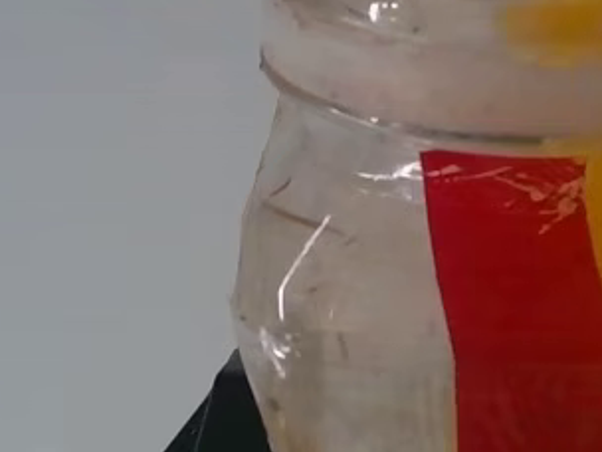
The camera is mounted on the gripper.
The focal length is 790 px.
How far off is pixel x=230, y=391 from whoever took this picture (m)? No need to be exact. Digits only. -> 0.07
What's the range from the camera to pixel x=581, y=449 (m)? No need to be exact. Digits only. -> 0.06
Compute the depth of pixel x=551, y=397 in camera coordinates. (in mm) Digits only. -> 54
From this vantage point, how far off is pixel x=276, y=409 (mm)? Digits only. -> 60
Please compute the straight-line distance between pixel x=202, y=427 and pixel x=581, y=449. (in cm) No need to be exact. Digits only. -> 3
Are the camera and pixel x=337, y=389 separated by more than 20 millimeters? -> Yep
